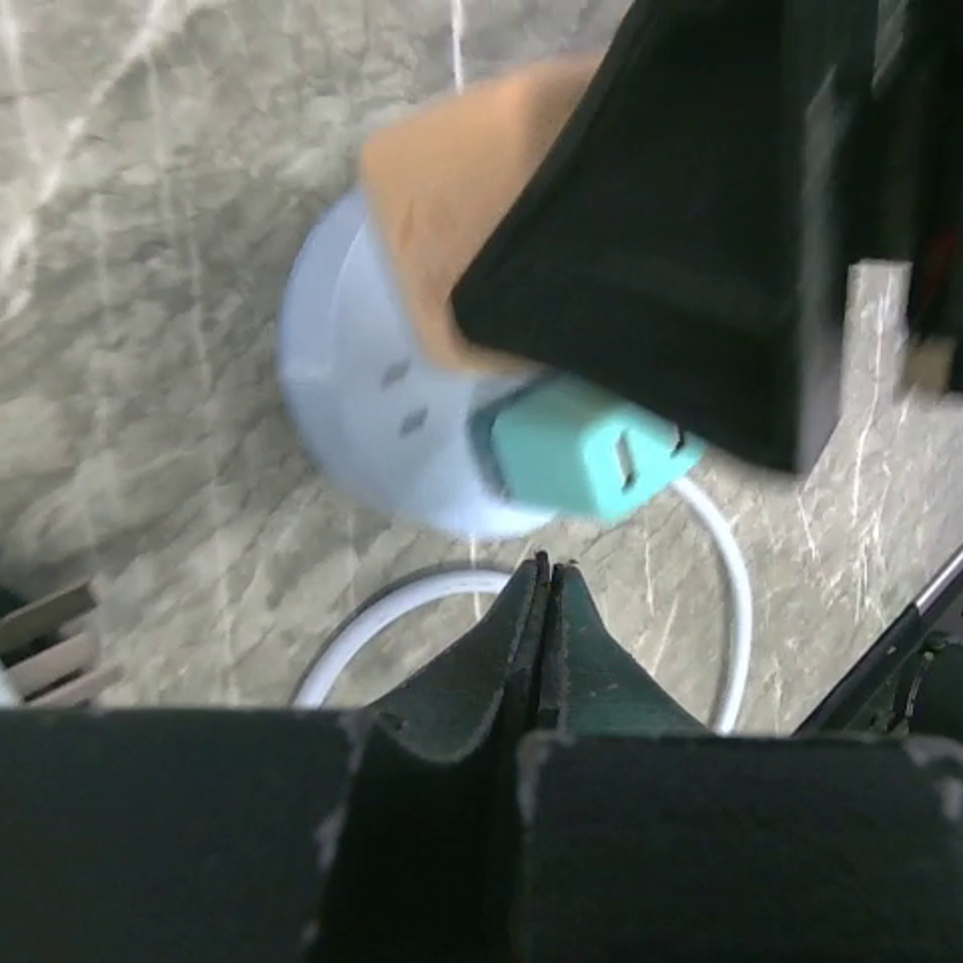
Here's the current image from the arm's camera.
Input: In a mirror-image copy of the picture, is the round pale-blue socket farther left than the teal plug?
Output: no
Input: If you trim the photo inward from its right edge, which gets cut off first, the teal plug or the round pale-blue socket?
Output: the teal plug
